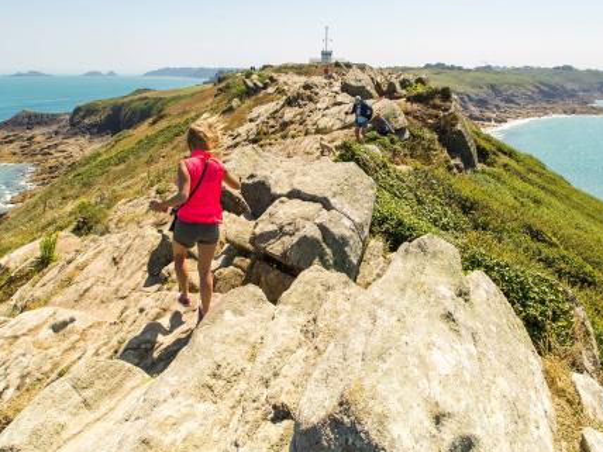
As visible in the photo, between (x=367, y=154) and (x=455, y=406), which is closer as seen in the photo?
(x=455, y=406)

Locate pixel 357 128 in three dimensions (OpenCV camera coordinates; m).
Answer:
(3.23, -5.63, 24.23)

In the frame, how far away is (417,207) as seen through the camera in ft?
57.3

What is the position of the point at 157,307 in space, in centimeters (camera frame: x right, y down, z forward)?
(-354, 197, 1117)

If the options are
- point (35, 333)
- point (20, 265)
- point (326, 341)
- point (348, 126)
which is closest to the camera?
point (326, 341)

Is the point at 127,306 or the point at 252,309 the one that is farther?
the point at 127,306

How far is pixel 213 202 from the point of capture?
9.13m

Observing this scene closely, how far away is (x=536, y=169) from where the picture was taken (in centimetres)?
3996

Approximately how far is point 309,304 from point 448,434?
401cm

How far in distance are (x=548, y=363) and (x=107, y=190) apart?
127 feet

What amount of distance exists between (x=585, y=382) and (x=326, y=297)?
229 inches

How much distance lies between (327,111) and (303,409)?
29.4 metres

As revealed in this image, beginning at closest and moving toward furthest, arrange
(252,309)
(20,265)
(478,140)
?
(252,309) < (20,265) < (478,140)

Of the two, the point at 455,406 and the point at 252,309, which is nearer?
the point at 455,406

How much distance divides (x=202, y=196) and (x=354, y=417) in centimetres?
578

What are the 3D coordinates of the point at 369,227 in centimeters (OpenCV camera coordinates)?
(209, 0, 1300)

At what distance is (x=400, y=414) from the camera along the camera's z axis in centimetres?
454

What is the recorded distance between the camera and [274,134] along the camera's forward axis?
3191cm

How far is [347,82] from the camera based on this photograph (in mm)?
38982

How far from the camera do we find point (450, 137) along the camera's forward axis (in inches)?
1158

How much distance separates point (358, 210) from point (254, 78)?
187 feet

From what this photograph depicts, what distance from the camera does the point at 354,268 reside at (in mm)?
11001

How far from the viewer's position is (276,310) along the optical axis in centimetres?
827
